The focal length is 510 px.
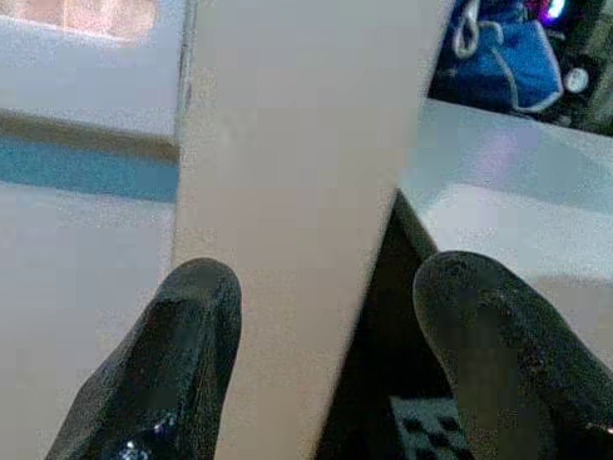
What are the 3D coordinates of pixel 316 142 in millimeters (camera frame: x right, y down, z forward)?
(4, -40, 231)

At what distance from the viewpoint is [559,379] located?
0.064 meters

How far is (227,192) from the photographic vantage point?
0.789 feet

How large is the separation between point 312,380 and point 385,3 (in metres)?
0.206

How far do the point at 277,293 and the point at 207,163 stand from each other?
80mm

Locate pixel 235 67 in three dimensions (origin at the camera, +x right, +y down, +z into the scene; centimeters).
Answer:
(-3.0, -6.9, 21.4)

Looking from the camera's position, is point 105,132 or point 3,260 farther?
point 3,260

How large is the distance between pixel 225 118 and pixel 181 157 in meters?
0.028

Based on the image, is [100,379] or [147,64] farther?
[147,64]

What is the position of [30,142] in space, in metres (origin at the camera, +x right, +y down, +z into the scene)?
(-0.128, -0.041, 0.233)

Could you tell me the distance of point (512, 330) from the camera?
7.3 cm

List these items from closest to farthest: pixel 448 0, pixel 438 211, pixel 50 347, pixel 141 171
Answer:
pixel 448 0
pixel 141 171
pixel 50 347
pixel 438 211

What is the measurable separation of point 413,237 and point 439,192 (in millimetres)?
108

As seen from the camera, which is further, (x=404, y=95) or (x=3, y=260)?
(x=3, y=260)

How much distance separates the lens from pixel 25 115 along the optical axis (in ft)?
0.702

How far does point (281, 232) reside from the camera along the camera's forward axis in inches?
9.93

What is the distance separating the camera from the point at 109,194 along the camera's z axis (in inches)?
9.79

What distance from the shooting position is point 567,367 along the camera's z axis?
6.6 cm

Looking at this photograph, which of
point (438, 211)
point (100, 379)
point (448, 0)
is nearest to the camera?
point (100, 379)

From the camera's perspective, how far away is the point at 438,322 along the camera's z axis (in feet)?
0.319

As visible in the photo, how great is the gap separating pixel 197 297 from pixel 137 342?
1.3 centimetres

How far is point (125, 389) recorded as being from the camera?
0.063m

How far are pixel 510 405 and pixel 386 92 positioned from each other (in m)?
0.173
